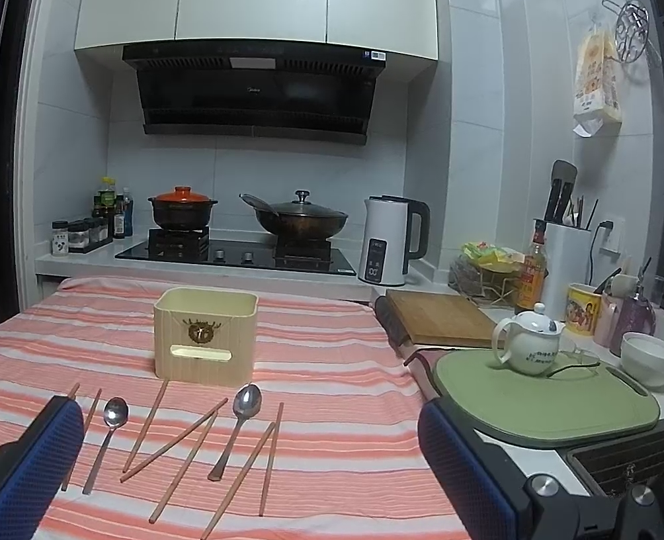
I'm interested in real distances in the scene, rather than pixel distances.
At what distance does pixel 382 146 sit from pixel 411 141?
13.0cm

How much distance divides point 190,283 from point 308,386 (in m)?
0.574

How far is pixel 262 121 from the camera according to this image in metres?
1.464

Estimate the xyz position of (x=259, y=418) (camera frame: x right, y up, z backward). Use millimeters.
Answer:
(-98, -213, -549)

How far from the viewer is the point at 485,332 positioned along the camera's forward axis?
77.9 centimetres

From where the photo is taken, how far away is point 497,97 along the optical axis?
1.155m

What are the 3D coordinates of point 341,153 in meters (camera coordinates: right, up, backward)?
(0.050, 0.477, -1.631)

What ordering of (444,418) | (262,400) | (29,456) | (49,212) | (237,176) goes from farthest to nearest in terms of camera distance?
(237,176) > (49,212) > (262,400) > (444,418) > (29,456)

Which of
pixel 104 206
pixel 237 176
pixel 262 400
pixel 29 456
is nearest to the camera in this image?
pixel 29 456

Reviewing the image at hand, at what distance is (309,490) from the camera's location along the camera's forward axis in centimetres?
41.6

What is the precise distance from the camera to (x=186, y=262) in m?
1.171

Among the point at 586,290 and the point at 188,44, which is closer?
the point at 586,290

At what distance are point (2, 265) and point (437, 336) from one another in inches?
47.85

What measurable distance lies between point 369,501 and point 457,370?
27.1 centimetres

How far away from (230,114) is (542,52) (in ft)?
3.687

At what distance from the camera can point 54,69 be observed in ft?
3.176

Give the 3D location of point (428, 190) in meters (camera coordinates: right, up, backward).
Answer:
(0.344, 0.273, -1.389)

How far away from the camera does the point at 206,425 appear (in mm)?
507

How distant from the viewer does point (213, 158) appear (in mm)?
1577

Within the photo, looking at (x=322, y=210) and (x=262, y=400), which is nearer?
(x=262, y=400)

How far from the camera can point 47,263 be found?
40.20 inches

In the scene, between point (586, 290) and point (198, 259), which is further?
point (198, 259)

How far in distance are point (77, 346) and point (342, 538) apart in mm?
598
